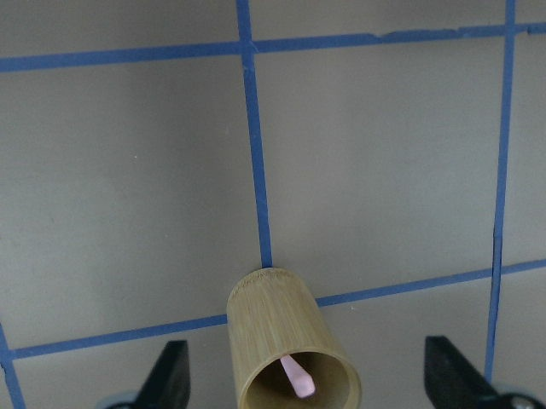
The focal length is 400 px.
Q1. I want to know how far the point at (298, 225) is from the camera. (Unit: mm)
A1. Approximately 359 mm

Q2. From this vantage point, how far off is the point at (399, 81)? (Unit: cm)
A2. Approximately 34.2 cm

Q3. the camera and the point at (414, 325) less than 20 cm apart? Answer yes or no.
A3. No

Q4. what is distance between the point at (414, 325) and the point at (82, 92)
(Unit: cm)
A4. Approximately 37.3 cm

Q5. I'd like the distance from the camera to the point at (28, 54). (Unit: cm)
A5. Approximately 28.9 cm

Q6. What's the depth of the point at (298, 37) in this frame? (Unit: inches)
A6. Approximately 12.6 in

